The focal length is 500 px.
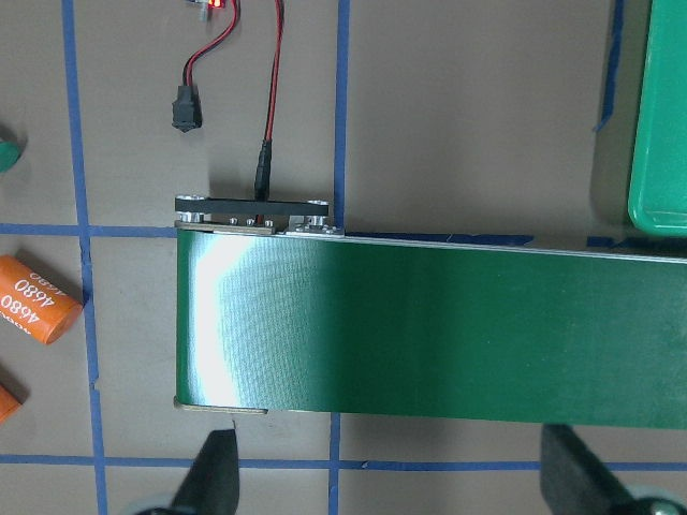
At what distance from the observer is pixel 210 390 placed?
419mm

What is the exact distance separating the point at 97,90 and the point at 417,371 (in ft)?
1.227

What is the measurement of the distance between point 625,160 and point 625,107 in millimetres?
47

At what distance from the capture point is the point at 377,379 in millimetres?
417

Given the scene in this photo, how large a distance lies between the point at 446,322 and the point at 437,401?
0.070m

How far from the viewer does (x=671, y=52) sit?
17.47 inches

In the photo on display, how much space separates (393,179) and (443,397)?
199mm

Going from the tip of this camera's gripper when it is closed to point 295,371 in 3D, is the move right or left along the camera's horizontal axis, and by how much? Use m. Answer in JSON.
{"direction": "left", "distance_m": 0.055}

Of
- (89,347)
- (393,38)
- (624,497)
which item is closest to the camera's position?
(624,497)

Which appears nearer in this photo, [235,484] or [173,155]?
[235,484]

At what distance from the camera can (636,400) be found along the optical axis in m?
0.429

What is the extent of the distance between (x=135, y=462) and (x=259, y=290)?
0.847 ft

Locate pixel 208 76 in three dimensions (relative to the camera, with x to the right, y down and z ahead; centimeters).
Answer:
(-12.2, -16.3, 44.3)

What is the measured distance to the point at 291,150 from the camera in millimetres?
455

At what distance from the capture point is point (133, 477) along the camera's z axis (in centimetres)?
51.4

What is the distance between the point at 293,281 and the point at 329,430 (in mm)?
190

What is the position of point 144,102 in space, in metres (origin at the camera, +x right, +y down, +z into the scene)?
(-0.181, -0.141, 0.446)

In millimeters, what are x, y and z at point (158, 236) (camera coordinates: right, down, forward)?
(-177, -22, 469)

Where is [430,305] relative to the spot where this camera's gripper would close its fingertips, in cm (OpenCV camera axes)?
(5.7, -2.0, 24.7)

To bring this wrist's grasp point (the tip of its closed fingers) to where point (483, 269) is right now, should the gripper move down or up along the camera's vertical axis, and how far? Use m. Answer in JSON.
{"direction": "up", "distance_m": 0.049}

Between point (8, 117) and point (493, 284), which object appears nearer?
point (493, 284)

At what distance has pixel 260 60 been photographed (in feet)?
1.446

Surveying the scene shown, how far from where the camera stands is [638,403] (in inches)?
16.90

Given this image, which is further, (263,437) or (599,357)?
(263,437)

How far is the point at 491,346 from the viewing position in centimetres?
41.4

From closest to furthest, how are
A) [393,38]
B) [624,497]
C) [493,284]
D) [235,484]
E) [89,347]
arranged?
[624,497] → [235,484] → [493,284] → [393,38] → [89,347]

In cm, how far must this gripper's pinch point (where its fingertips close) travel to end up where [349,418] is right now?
36.0
